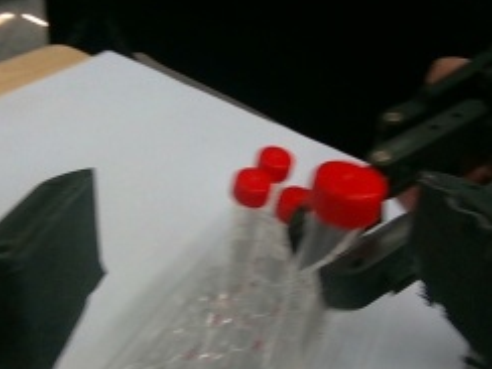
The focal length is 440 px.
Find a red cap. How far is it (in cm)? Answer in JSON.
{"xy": [347, 186], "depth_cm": 14.7}
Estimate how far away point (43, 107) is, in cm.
47.1
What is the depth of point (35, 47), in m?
1.89
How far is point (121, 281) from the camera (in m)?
0.32
